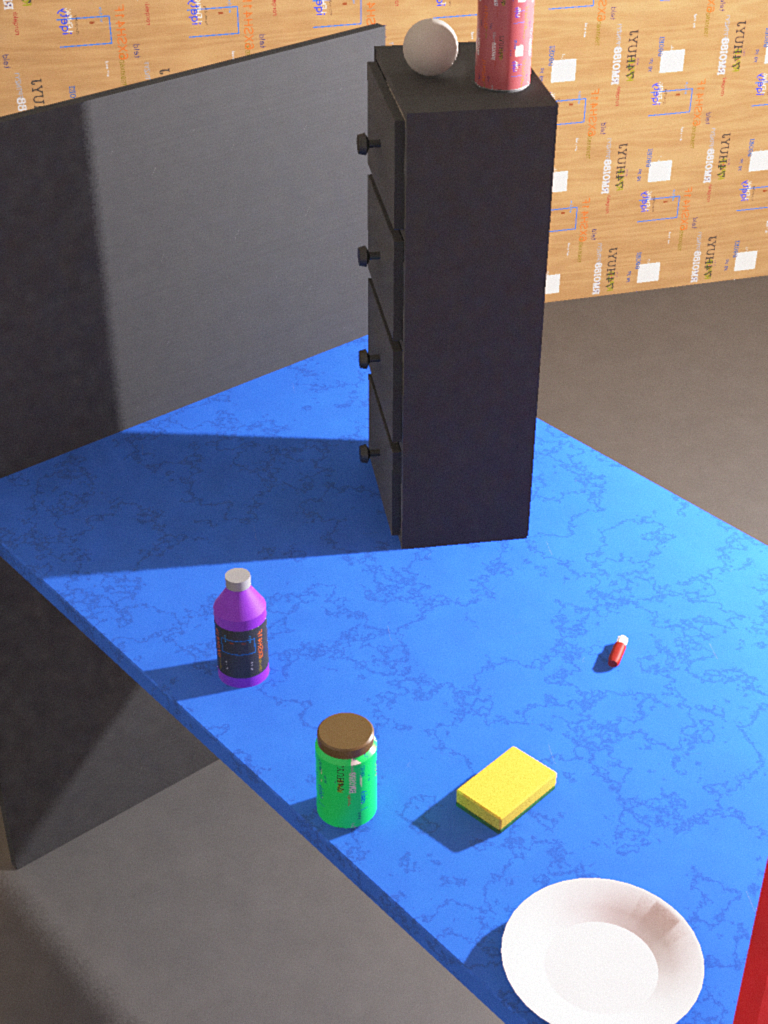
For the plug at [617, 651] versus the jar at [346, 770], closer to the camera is the jar.
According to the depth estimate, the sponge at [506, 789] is 1.67 metres from the camera.
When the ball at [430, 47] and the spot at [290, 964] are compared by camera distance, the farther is the spot at [290, 964].
